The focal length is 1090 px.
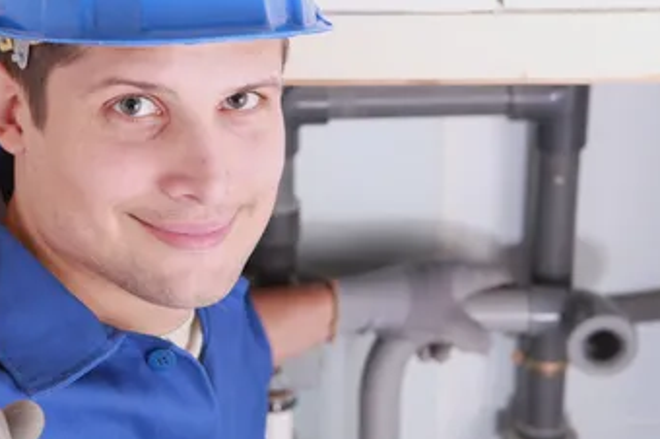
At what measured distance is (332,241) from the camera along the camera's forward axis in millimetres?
1403

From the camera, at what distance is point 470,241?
4.62 feet

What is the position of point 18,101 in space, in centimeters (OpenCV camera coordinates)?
(-24, -9, 82)

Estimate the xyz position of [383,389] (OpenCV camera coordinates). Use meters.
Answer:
(0.07, 0.21, 1.37)

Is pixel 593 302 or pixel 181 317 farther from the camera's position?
pixel 593 302

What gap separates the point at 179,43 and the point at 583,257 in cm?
82

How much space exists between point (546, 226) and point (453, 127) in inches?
6.5

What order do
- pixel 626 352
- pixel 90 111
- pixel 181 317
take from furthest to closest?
pixel 626 352, pixel 181 317, pixel 90 111

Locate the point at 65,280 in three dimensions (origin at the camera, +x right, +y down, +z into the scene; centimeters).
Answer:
(-22, 5, 89)

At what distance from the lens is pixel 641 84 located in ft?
4.46

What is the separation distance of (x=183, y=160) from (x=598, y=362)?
0.72m

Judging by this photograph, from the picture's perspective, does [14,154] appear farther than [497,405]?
No

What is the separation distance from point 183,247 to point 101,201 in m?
0.07

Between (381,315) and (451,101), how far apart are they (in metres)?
0.26

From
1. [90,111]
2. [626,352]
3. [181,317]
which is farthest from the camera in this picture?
[626,352]

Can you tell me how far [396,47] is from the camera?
3.38ft

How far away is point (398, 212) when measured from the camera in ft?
4.57

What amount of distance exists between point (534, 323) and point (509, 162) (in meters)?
0.21

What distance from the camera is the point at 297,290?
1.27 m

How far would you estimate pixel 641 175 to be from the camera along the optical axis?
1.39 meters

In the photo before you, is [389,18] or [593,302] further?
[593,302]

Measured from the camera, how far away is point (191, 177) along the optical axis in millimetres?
789

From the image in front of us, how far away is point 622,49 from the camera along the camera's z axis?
1.03m
